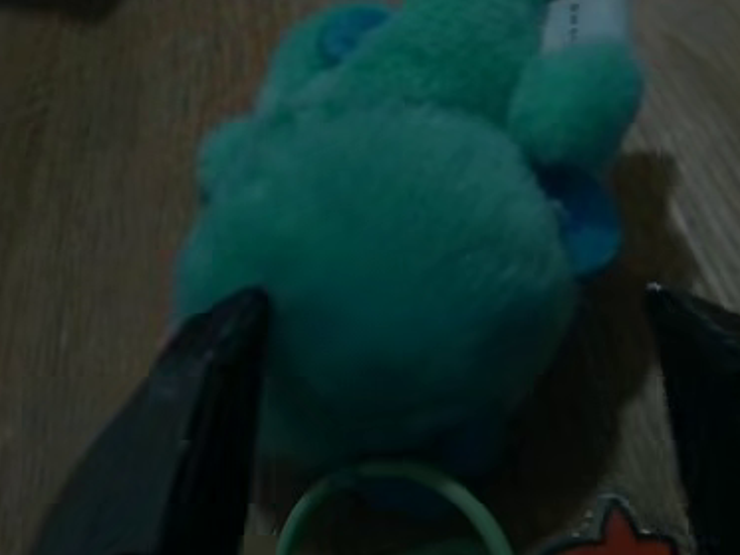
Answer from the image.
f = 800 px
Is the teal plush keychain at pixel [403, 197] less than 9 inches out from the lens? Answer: yes
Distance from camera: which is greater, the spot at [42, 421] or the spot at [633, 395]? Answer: the spot at [42, 421]
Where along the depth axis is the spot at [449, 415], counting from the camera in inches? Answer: 4.6 inches
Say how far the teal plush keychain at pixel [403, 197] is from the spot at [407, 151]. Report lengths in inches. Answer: 0.3 inches
